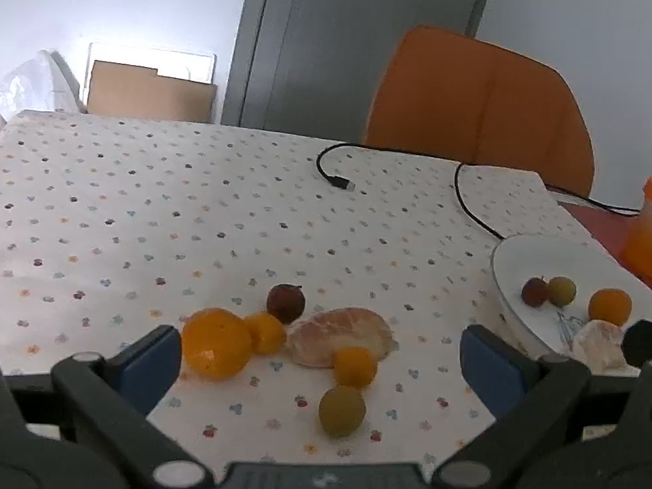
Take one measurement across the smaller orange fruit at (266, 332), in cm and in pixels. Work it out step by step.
True size ≈ 2.6 cm
Edges: (260, 311), (273, 353)
Apparent size = √((273 − 260)² + (353 − 311)²) = 44 px
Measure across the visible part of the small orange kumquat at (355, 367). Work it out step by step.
True size ≈ 2.5 cm
Edges: (334, 366), (377, 370)
Apparent size = √((377 − 334)² + (370 − 366)²) = 43 px
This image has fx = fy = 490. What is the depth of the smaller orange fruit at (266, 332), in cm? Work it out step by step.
Distance = focal length × true size / apparent size = 490 × 2.6 / 44 = 29.0 cm
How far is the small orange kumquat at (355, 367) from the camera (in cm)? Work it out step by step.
Distance = focal length × true size / apparent size = 490 × 2.5 / 43 = 28.5 cm
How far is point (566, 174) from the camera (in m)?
0.847
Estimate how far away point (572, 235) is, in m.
0.556
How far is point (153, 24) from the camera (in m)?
1.556
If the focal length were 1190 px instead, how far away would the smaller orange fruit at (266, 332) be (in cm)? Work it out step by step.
Distance = focal length × true size / apparent size = 1190 × 2.6 / 44 = 70.3 cm
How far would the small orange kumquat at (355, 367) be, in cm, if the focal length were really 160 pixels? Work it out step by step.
Distance = focal length × true size / apparent size = 160 × 2.5 / 43 = 9.3 cm
